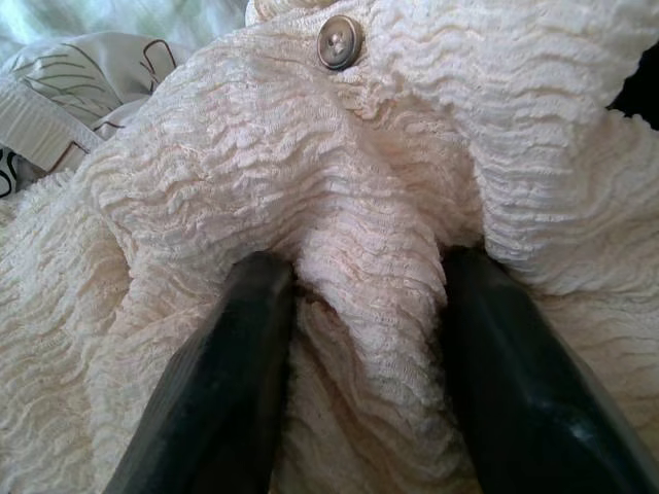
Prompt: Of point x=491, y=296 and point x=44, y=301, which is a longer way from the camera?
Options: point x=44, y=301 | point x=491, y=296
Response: point x=44, y=301

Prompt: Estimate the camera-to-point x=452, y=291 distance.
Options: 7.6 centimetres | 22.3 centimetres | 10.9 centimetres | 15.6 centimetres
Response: 7.6 centimetres

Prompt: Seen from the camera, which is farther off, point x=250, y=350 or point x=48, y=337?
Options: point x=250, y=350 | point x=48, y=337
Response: point x=48, y=337

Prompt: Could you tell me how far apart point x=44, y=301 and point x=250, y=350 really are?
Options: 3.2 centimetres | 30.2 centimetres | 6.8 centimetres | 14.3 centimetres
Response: 6.8 centimetres

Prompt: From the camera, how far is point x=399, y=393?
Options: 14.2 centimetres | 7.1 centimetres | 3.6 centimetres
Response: 7.1 centimetres

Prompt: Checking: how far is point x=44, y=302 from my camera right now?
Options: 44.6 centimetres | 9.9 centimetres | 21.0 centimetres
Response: 9.9 centimetres

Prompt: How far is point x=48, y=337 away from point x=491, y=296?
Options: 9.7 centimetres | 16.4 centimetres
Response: 9.7 centimetres

